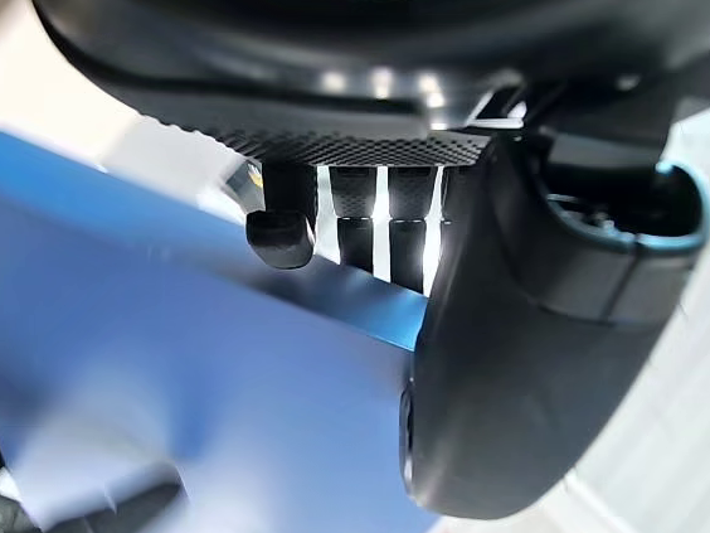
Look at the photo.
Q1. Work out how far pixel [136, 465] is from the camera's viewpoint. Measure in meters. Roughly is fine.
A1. 0.21 m

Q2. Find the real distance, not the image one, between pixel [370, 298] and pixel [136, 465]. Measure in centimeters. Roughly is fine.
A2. 17 cm

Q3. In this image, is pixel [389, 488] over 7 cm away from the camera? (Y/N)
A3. Y

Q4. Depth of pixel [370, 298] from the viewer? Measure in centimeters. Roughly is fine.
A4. 13 cm

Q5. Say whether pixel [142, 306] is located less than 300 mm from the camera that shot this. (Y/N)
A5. Y

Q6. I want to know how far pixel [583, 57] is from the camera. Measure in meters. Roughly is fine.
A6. 0.04 m

